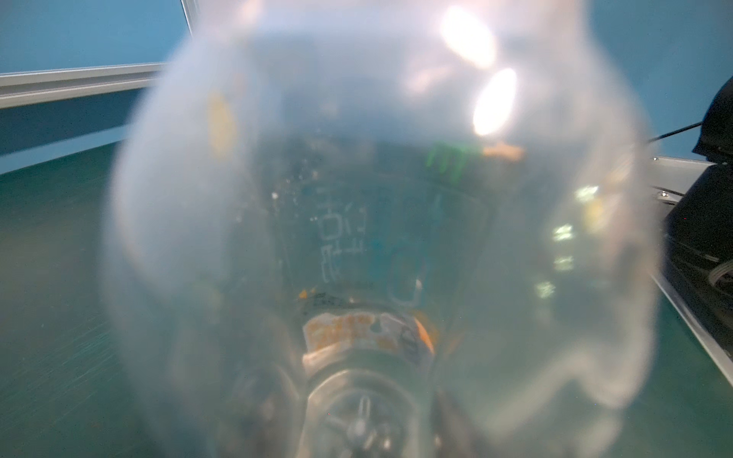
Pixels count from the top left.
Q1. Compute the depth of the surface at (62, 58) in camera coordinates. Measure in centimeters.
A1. 37.2 centimeters

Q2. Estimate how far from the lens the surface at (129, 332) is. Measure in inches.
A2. 5.8 inches

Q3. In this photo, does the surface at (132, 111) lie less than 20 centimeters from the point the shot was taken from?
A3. Nope

